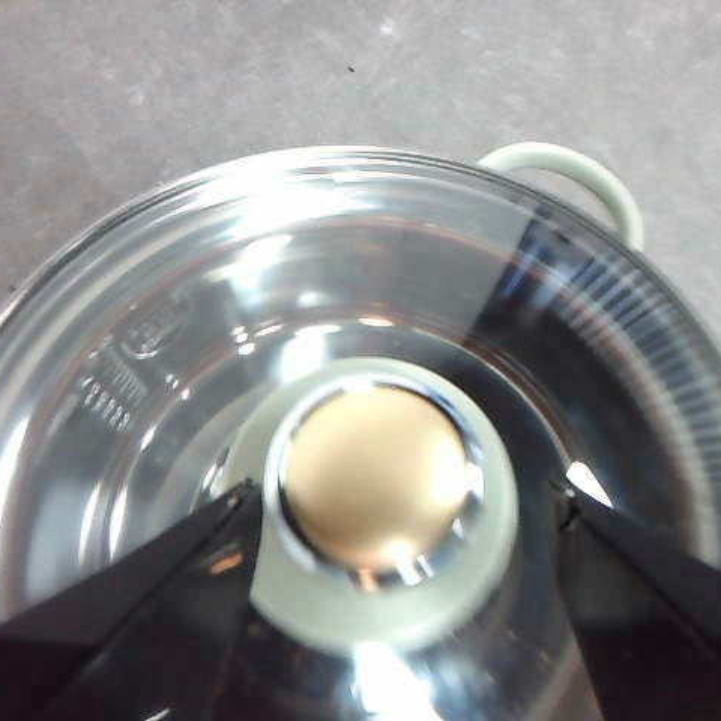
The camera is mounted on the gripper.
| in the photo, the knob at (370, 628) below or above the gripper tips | below |
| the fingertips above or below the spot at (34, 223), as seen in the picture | below |
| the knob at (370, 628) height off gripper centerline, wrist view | 0.038 m down |
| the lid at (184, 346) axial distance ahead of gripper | 0.109 m |
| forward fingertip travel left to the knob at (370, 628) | 0.007 m |
